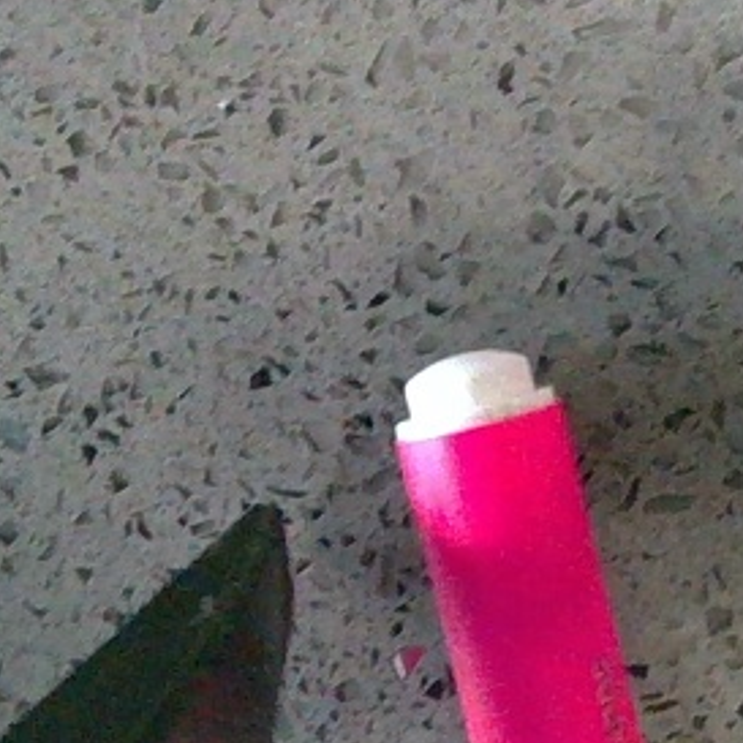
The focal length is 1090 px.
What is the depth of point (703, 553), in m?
0.10
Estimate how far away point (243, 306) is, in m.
0.10
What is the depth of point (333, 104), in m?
0.10
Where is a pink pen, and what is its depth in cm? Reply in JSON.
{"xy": [483, 442], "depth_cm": 8.7}
